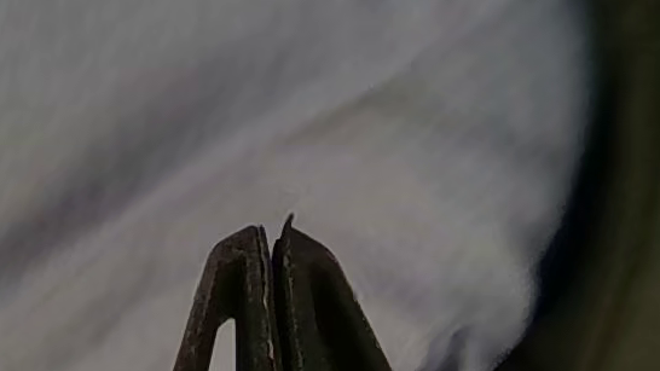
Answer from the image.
The camera is separated from the point at (168, 145) by 194 millimeters.
The camera is separated from the point at (360, 161) by 230 millimeters.
The camera is separated from the point at (93, 61) by 185 millimeters.
The camera is separated from the point at (596, 179) by 263 millimeters.
The camera is separated from the point at (116, 134) by 191 millimeters.
